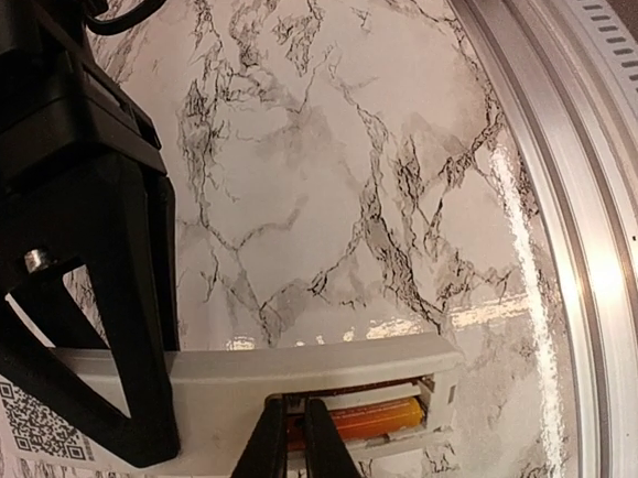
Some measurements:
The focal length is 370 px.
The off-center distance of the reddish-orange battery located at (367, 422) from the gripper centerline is 0.020 m right.
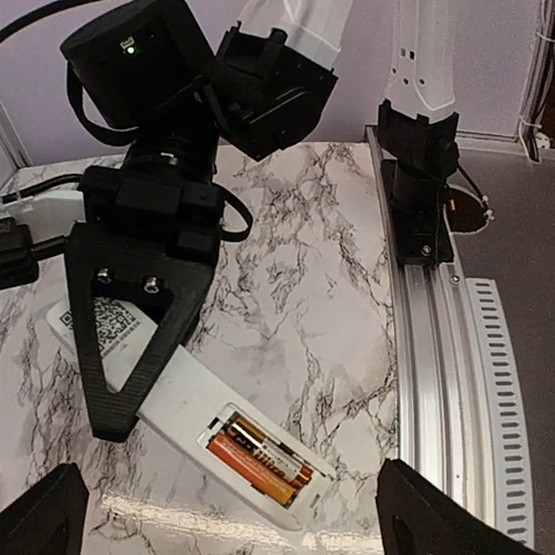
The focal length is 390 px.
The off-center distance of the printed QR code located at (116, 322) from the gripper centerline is 0.050 m left.
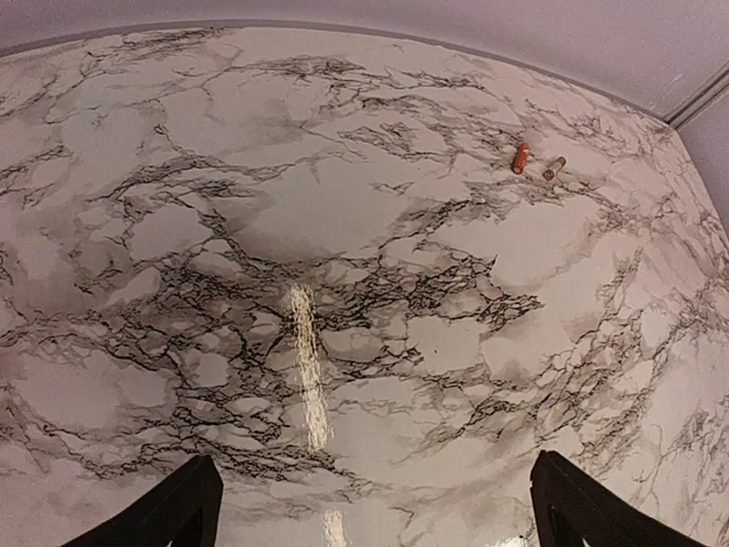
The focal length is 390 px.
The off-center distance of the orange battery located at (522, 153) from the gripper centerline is 0.147 m right.
